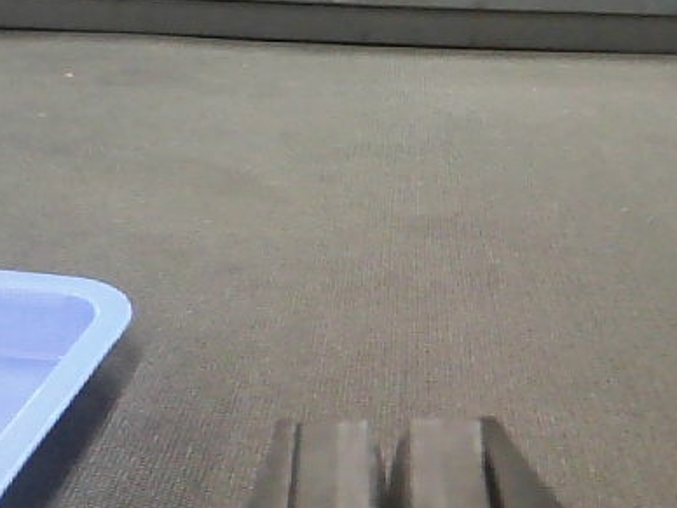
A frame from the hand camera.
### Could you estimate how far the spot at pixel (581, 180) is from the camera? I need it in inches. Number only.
23.1

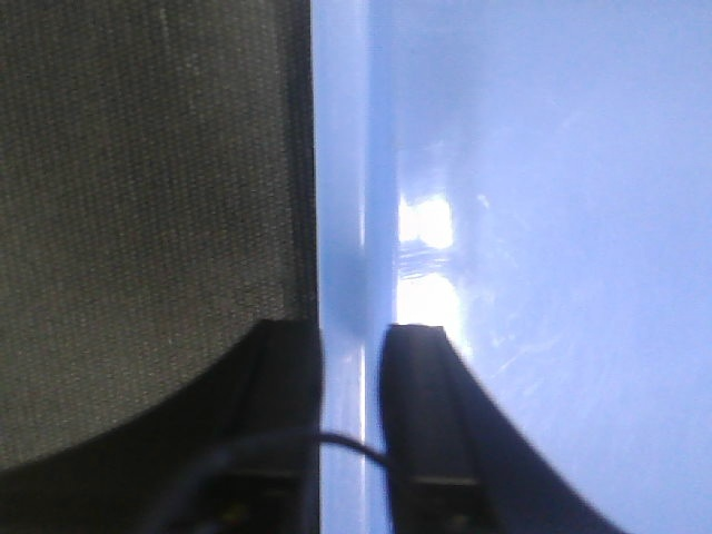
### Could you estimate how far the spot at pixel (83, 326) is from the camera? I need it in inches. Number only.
7.0

